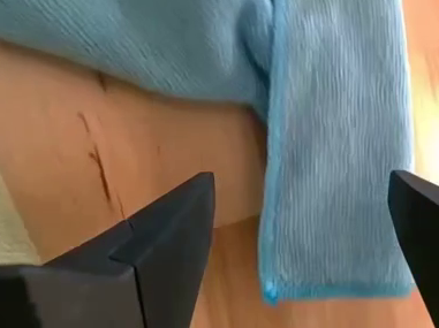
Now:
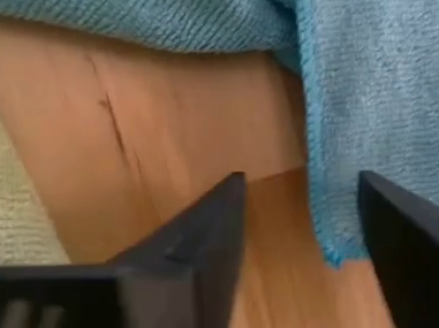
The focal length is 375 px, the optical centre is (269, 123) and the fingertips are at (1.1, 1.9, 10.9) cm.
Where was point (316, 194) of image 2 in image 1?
[265, 239]
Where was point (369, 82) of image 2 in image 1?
[323, 147]
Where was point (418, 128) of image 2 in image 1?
[361, 192]
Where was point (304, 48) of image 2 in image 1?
[272, 110]
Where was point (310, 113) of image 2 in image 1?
[270, 165]
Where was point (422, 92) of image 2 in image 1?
[368, 161]
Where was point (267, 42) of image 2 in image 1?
[244, 98]
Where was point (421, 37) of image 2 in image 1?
[373, 114]
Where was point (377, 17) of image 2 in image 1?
[338, 92]
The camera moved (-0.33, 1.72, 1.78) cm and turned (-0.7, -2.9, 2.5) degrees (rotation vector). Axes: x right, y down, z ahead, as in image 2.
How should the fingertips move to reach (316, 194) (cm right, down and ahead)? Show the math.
In image 1: (265, 239)
Lens distortion: small
With the camera's turn undone = (265, 239) rotated by (0.7, 2.9, -2.5) degrees = (289, 234)
Parallax in y = 234 - 194 = 40 px
Pixels from centre = 234 - 123 = 111 px
Depth = (focal length · move down - pixels from centre · move ahead) / parallax = (375 · 1.72 - 111 · 1.78) / 40 = (645 - 197.58) / 40 = 447.42 / 40 = 11.2 cm
Right of the camera = (x - centre x) · depth / focal length = (316 - 269) · 11.2 / 375 = 1.4 cm
Down from the camera = (y - centre y) · depth / focal length = (194 - 123) · 11.2 / 375 = 2.1 cm
Offset = (right, down, depth) - fingertips = (1.4, 2.1, 11.2) - (1.1, 1.9, 10.9) = (0.3, 0.2, 0.3) cm
If I closed now, would that point be between the fingertips? yes
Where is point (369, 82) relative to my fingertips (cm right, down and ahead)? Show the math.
In image 1: (323, 147)
Lens distortion: small
With the camera's turn undone = (323, 147) rotated by (0.7, 2.9, -2.5) degrees = (343, 140)
Parallax in y = 140 - 82 = 58 px
Pixels from centre = 140 - 123 = 17 px
Depth = (focal length · move down - pixels from centre · move ahead) / parallax = (375 · 1.72 - 17 · 1.78) / 58 = (645 - 30.26) / 58 = 614.74 / 58 = 10.6 cm
Right of the camera = (x - centre x) · depth / focal length = (369 - 269) · 10.6 / 375 = 2.8 cm
Down from the camera = (y - centre y) · depth / focal length = (82 - 123) · 10.6 / 375 = -1.2 cm
Offset = (right, down, depth) - fingertips = (2.8, -1.2, 10.6) - (1.1, 1.9, 10.9) = (1.7, -3.1, -0.3) cm
If I closed now, would that point be between the fingertips? no
